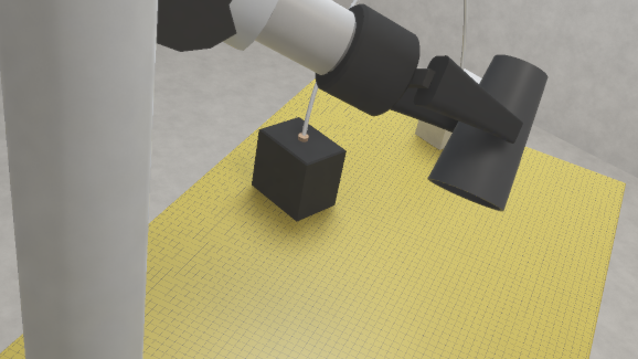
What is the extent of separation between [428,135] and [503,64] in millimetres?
611

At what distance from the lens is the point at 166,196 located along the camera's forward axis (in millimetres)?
2452

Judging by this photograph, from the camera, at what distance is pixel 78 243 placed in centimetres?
41.4

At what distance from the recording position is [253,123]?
2.89m

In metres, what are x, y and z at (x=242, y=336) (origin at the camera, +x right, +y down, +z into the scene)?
(-0.081, 0.165, 0.822)

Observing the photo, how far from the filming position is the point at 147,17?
1.207ft

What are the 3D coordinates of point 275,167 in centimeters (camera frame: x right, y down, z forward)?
(-5.5, -1.5, 99.4)

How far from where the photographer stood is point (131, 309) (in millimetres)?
466

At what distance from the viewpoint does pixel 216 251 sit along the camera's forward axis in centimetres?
92.7

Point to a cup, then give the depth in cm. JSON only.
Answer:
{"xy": [485, 151], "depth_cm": 58.4}

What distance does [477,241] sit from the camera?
1.03 meters

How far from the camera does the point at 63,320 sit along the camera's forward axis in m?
0.45
